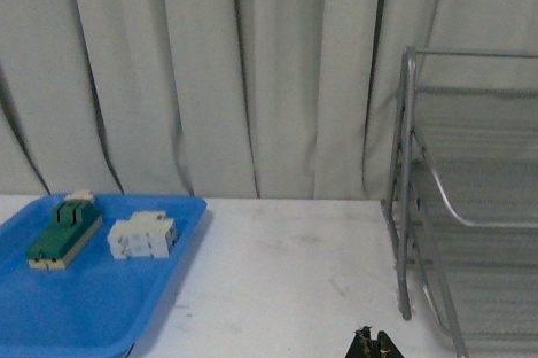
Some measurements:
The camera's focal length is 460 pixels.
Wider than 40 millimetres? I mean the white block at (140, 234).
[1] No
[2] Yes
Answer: [2]
